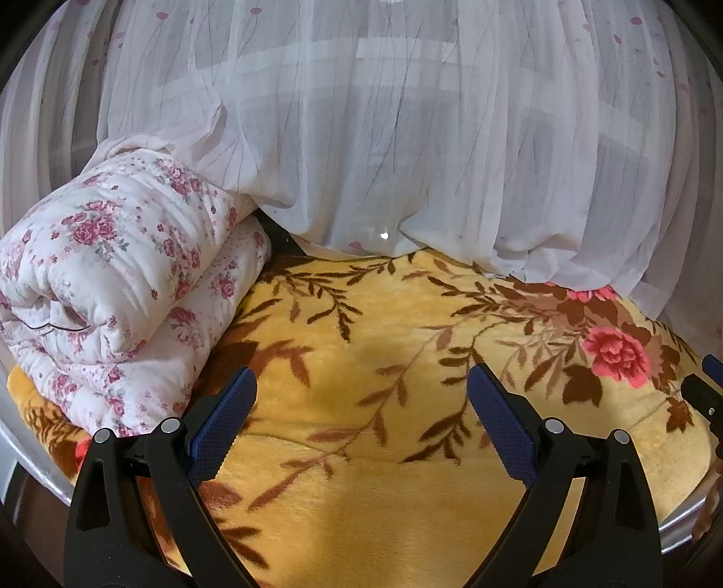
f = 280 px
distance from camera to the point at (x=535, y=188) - 18.7 in.
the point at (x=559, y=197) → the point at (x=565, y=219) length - 1.9 in.
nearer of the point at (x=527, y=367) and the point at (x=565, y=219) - The point at (x=527, y=367).
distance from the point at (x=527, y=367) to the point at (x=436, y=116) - 18.6 in.
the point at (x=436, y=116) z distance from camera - 17.3 in.
